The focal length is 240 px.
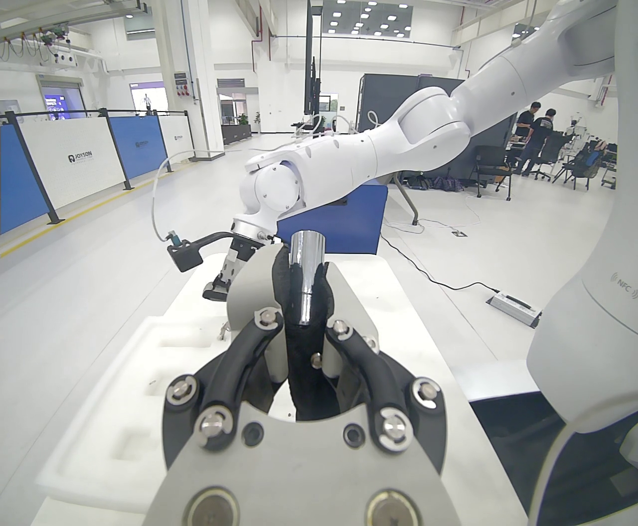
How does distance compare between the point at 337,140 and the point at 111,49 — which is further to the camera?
the point at 111,49

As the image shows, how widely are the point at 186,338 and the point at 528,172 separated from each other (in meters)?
6.912

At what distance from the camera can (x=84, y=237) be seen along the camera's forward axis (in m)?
2.269

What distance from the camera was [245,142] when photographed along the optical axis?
694.2 centimetres

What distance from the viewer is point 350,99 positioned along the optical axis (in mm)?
6248

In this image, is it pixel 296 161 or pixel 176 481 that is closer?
pixel 176 481

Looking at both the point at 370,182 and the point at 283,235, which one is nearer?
the point at 370,182

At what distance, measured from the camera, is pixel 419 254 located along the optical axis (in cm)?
209.0

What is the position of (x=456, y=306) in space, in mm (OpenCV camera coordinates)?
(985, 252, 1523)

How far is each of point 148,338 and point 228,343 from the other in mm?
154

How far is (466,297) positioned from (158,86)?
7022 millimetres

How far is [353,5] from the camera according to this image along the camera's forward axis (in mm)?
5325

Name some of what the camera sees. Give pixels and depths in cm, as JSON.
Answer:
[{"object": "chrome cylinder", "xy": [306, 279], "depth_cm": 12.9}]

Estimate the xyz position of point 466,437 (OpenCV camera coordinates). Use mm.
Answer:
(237, 249, 330)

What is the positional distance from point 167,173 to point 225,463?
18.938ft

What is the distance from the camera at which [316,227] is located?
2.746 ft

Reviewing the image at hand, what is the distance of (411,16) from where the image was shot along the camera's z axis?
5441 mm

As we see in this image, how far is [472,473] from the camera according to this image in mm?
290
